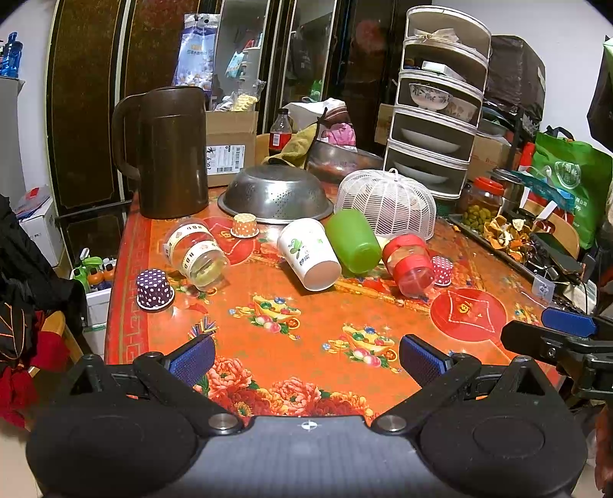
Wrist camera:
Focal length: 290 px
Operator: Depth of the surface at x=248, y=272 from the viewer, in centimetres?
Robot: Roughly 37.3 centimetres.
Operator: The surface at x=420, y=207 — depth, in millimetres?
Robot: Estimated at 477 millimetres.
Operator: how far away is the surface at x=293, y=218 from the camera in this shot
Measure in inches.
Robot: It's about 20.2 inches away.
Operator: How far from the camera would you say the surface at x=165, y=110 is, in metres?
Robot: The surface at x=165, y=110 sits about 0.388 metres away.
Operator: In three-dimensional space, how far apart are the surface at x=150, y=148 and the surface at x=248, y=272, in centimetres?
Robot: About 29.7 centimetres, straight-line.
